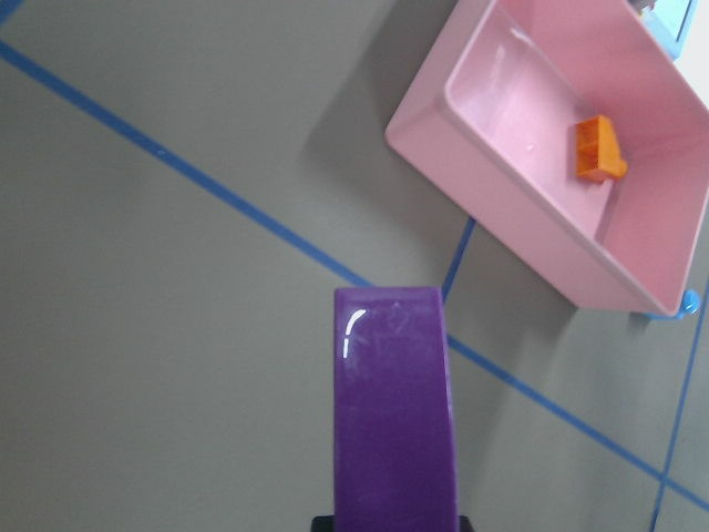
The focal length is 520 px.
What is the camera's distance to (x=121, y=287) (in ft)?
1.160

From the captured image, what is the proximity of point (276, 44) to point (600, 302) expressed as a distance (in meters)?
0.392

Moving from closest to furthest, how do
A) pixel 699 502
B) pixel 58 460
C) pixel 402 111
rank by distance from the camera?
pixel 58 460
pixel 402 111
pixel 699 502

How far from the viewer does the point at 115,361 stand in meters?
0.346

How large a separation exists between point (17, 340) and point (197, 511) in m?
0.166

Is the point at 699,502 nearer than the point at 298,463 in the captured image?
No

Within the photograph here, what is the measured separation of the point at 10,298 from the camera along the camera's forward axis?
0.320 metres

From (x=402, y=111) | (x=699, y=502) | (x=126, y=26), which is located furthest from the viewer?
(x=699, y=502)

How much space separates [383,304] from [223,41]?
35.8 centimetres

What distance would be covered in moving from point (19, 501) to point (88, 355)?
0.306 ft

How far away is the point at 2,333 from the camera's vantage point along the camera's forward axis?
316mm

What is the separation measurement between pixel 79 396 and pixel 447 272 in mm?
320

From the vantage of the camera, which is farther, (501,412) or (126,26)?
(501,412)

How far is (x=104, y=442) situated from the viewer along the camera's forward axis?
0.338m

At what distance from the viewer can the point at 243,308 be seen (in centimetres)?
39.5

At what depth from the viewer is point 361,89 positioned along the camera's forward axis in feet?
1.507

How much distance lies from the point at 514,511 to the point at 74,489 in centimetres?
39.7

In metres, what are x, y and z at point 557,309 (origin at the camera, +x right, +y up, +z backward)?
(0.223, -0.045, -0.566)

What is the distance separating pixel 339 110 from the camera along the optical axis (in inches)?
17.60

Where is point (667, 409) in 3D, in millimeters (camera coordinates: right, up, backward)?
(405, -182, -665)

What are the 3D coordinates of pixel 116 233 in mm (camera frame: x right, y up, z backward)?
(-164, 25, -356)

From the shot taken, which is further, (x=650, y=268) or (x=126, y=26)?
(x=650, y=268)

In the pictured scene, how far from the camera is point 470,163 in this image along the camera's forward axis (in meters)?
0.410
